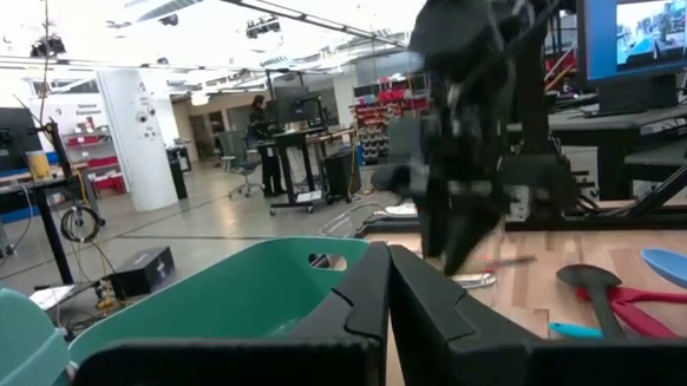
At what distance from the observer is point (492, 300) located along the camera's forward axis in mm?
412

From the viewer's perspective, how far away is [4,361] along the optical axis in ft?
0.295

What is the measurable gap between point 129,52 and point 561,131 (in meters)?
5.164

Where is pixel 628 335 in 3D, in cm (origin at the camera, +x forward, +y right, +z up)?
(32.1, 24.6, -12.3)

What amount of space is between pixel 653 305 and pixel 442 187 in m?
0.244

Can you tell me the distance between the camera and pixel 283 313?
48.7 cm

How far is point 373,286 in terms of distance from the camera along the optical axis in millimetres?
77

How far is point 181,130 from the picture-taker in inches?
213.01

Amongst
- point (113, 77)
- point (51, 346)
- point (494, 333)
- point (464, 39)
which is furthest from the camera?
point (113, 77)

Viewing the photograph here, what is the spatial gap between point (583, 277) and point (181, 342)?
18.13 inches

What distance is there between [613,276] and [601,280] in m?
0.013

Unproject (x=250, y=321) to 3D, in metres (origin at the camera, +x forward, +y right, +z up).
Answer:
(0.464, -0.112, -0.156)

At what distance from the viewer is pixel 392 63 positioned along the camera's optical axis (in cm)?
499.3

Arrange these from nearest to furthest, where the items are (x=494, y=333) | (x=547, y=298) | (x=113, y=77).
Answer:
(x=494, y=333)
(x=547, y=298)
(x=113, y=77)

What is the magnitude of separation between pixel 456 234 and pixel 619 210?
14.03 inches

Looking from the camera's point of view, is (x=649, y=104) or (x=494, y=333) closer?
(x=494, y=333)

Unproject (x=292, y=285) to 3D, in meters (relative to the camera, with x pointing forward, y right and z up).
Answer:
(0.503, -0.067, -0.121)

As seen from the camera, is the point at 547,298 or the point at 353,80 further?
the point at 353,80

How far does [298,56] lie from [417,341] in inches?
214.49

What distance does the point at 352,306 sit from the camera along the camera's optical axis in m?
0.069

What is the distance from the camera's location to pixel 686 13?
0.694 meters

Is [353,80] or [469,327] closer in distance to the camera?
[469,327]

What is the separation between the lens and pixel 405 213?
0.717m
